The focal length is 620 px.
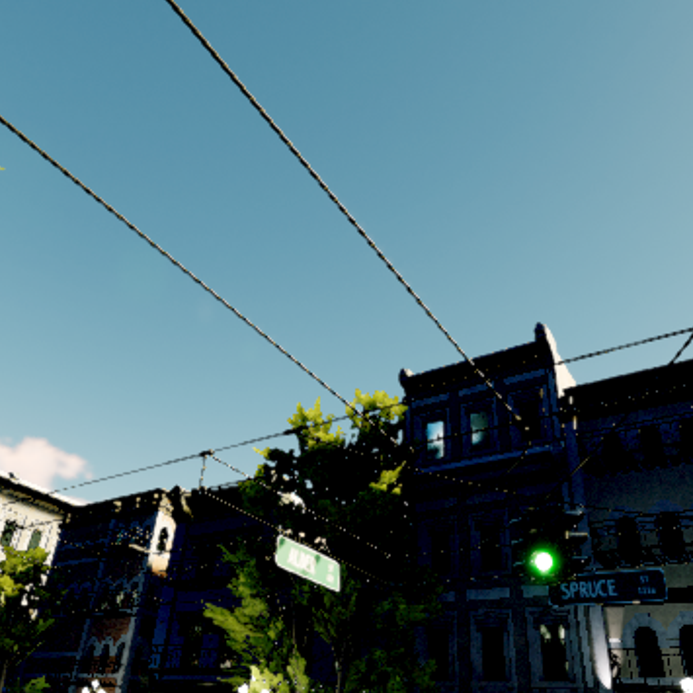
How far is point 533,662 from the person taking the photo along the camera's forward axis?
15906mm

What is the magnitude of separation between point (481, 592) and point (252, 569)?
6.69 metres

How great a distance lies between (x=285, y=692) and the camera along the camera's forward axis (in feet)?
48.6

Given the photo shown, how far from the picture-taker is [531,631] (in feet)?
53.6

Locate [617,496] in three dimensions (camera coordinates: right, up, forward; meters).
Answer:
(7.30, -4.21, 17.12)

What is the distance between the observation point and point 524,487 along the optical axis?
18.8 m

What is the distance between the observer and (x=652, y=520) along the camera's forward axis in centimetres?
1633

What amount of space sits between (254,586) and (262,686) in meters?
2.54

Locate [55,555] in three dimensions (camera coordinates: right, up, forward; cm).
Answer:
(-1446, -1050, 2928)

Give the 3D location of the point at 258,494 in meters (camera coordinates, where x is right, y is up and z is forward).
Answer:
(-2.31, -3.94, 15.75)

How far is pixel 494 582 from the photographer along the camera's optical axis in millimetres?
17340

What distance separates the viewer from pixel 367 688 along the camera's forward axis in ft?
50.0

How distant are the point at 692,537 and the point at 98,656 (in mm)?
22314

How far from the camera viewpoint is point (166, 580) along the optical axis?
22.7m

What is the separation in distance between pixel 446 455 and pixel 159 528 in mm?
13712

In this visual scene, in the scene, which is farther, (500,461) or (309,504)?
(500,461)

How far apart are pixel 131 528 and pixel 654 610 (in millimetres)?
21301

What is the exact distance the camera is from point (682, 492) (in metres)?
16.3

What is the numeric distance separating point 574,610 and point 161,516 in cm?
1787
